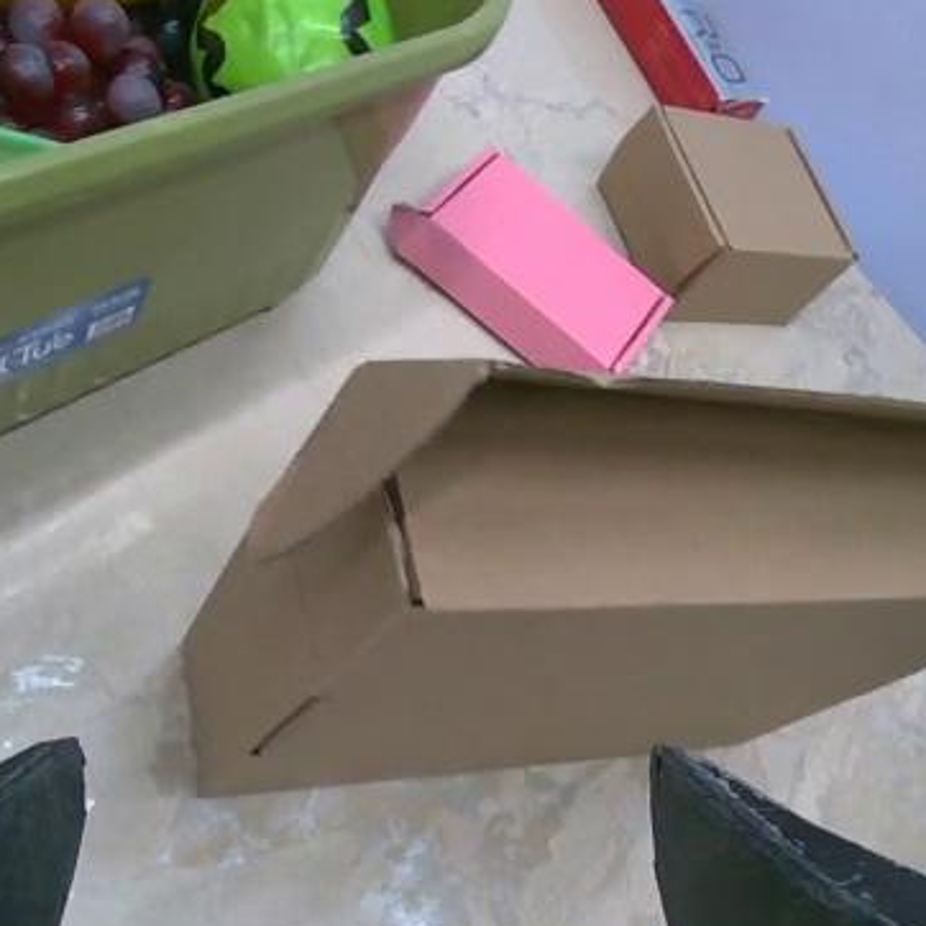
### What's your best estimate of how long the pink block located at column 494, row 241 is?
The actual length of the pink block located at column 494, row 241 is close to 0.128m.

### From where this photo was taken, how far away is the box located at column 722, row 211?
The distance from the camera to the box located at column 722, row 211 is 0.537m.

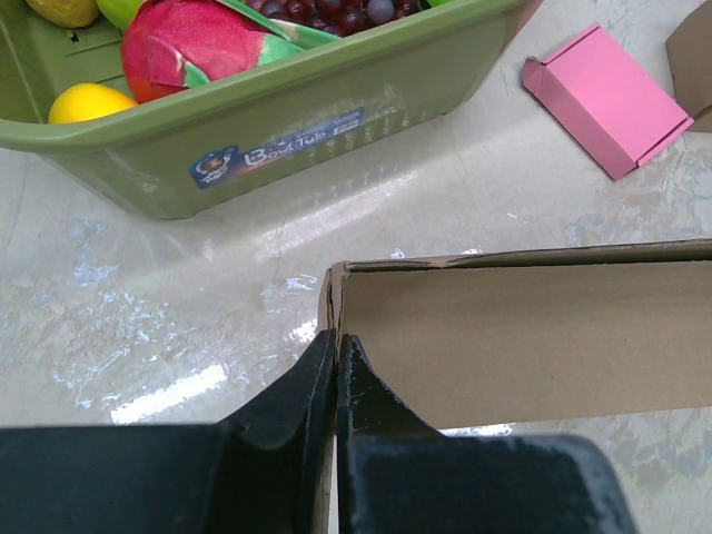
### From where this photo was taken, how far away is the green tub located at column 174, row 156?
The distance from the camera to the green tub located at column 174, row 156 is 0.232m.

